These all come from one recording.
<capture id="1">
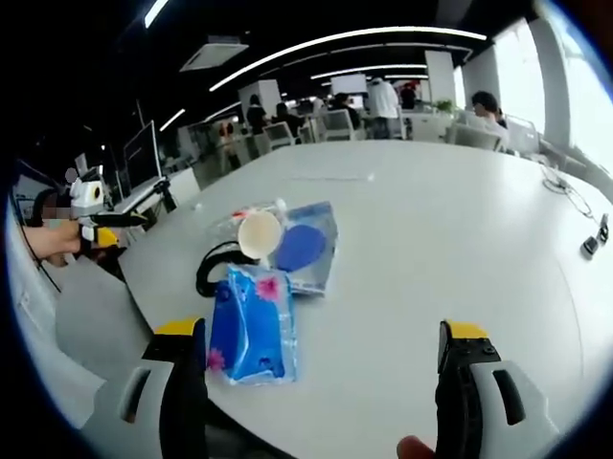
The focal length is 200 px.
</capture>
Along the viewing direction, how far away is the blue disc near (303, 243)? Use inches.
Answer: 13.3 inches
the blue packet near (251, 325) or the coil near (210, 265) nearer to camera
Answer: the blue packet
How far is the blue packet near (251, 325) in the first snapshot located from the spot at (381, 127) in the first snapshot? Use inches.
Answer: 115.1 inches
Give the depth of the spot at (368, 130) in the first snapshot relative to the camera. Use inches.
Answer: 105.0 inches
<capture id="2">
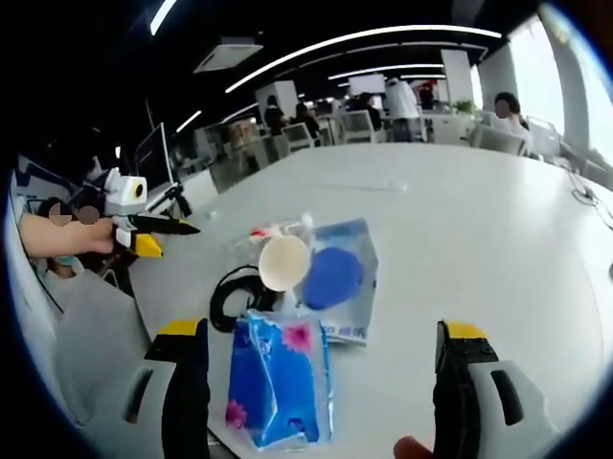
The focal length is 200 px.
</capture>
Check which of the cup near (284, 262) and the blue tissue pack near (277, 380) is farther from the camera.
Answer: the cup
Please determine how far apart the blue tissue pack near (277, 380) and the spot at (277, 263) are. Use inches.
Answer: 5.8 inches
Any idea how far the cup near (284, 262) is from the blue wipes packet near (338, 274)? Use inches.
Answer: 3.0 inches
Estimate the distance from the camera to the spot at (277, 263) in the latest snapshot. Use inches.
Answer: 10.1 inches
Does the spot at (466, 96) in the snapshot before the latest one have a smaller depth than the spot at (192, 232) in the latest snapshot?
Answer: no
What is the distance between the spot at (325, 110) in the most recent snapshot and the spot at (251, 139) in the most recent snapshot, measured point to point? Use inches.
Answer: 86.9 inches
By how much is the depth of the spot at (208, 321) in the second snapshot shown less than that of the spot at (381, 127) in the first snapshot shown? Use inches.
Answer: 87.2 inches
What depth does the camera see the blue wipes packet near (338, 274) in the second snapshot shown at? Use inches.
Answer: 11.0 inches
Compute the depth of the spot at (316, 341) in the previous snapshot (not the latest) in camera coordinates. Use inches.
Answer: 8.0 inches
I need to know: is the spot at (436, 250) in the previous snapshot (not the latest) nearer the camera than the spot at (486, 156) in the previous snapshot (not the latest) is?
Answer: yes
